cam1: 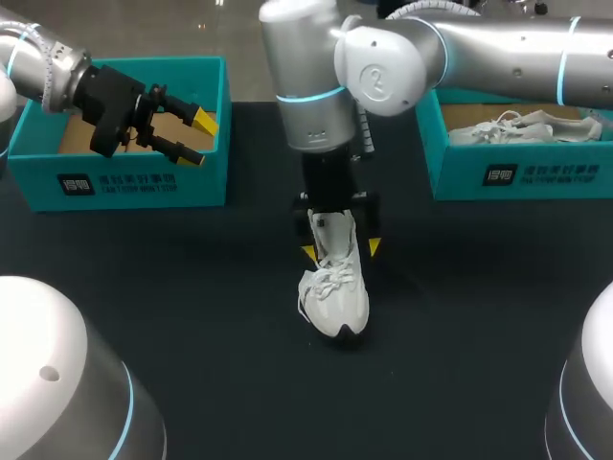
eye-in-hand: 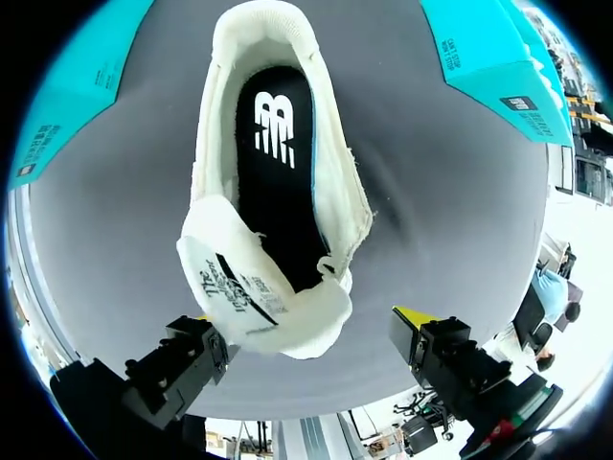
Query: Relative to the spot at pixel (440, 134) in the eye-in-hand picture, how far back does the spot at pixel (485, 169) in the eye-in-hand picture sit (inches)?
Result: 1.2 in
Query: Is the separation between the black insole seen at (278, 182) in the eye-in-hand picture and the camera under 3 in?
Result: no
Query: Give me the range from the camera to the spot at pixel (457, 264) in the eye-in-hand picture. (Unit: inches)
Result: 10.3 in
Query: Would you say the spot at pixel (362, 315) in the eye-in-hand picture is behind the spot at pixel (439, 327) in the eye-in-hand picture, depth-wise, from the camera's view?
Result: yes
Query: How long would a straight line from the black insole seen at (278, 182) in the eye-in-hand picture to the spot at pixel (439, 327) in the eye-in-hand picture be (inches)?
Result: 5.3 in
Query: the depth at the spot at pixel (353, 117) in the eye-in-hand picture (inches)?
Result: 6.6 in
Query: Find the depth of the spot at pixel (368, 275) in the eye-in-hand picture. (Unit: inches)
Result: 9.0 in
